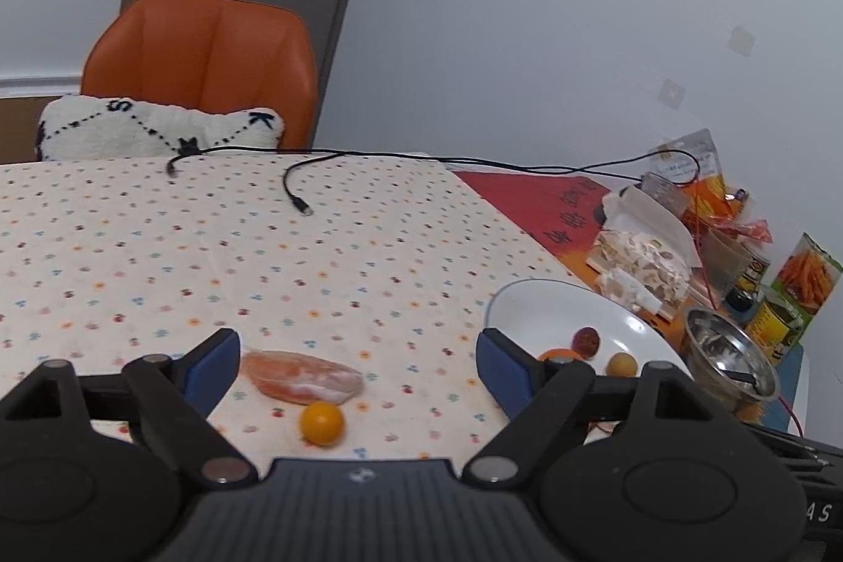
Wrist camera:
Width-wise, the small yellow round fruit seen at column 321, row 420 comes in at 0.9 in.
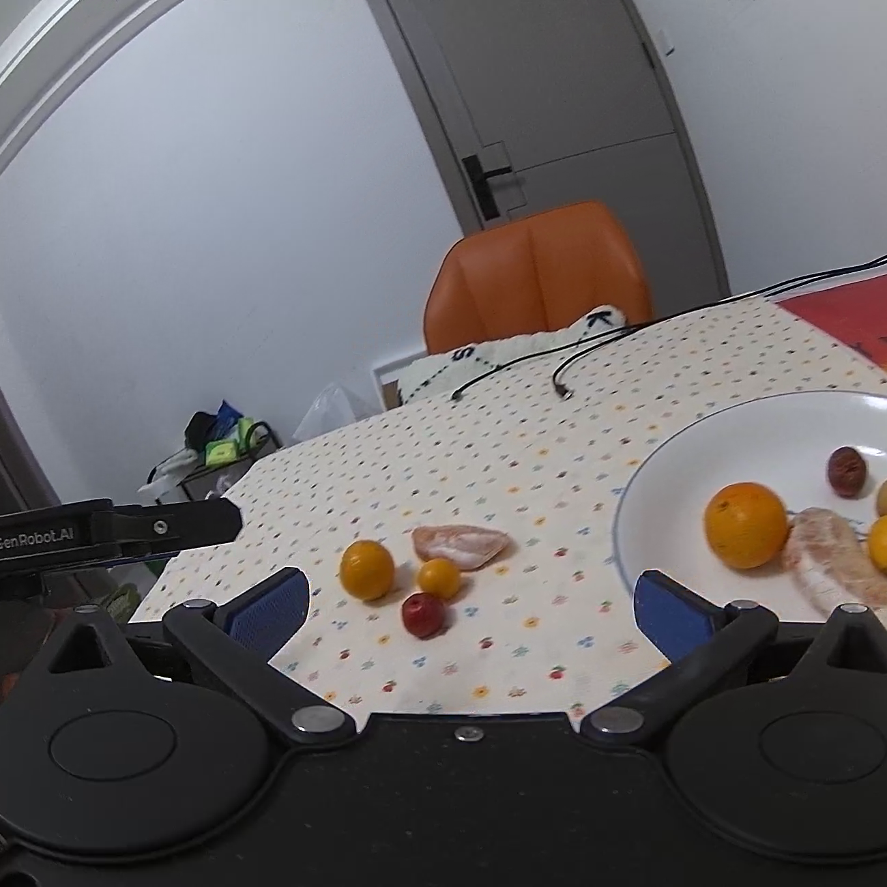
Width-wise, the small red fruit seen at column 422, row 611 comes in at 0.9 in.
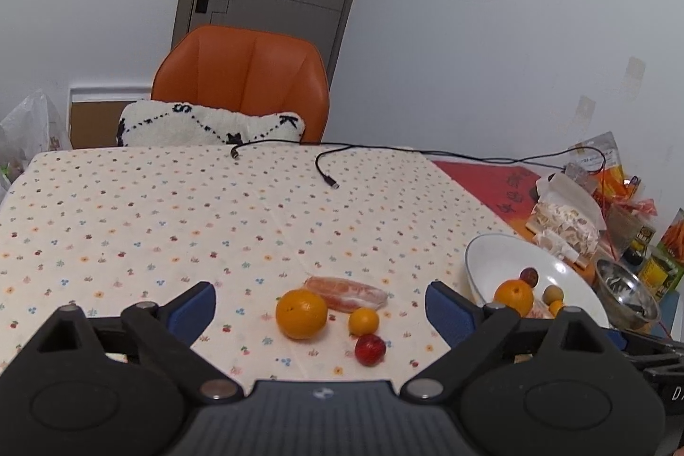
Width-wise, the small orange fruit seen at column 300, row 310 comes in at 1.5 in.
